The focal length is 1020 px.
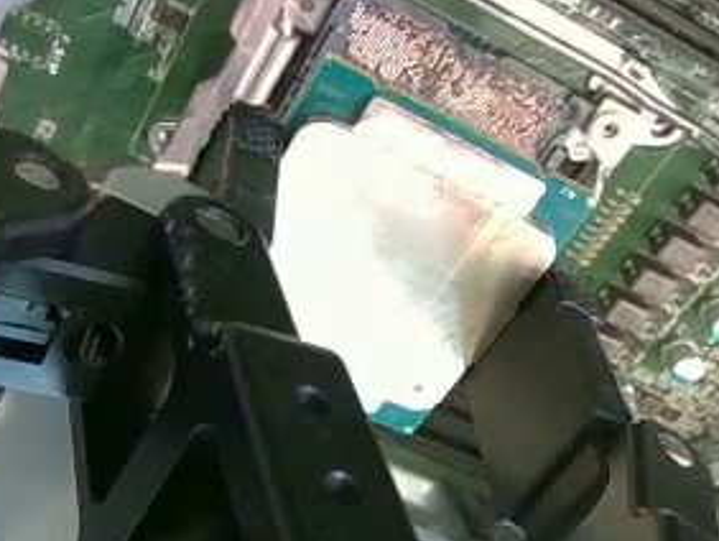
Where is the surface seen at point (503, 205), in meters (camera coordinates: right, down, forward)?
(0.020, -0.009, 0.142)

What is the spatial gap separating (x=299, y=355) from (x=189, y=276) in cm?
1.6

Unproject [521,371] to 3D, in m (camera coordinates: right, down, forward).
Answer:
(0.023, 0.014, 0.144)

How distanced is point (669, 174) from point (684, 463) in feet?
0.412

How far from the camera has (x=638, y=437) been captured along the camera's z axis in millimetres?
119

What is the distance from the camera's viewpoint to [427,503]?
285 mm

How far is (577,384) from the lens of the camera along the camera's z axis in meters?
0.131

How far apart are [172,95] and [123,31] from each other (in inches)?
0.67

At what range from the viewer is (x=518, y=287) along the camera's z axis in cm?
14.9

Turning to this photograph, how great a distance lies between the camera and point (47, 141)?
0.745 feet

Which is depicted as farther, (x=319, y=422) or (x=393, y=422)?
(x=393, y=422)

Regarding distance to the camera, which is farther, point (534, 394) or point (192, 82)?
point (192, 82)

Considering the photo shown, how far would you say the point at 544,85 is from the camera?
0.217 meters

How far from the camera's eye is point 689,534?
3.92 inches

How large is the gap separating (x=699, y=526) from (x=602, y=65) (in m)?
0.130

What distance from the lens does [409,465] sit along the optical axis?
0.282 metres

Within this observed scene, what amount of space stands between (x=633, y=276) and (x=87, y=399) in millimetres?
164

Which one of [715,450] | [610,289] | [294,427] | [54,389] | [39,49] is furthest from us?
[715,450]

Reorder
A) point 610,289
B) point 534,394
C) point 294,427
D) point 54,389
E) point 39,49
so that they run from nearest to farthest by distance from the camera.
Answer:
point 294,427 < point 54,389 < point 534,394 < point 39,49 < point 610,289

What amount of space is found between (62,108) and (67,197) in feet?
0.425

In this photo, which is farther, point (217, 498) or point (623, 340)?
point (623, 340)

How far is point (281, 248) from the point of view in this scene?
142 mm

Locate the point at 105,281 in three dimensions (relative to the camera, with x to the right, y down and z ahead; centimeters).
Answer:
(-2.6, 0.1, 10.2)
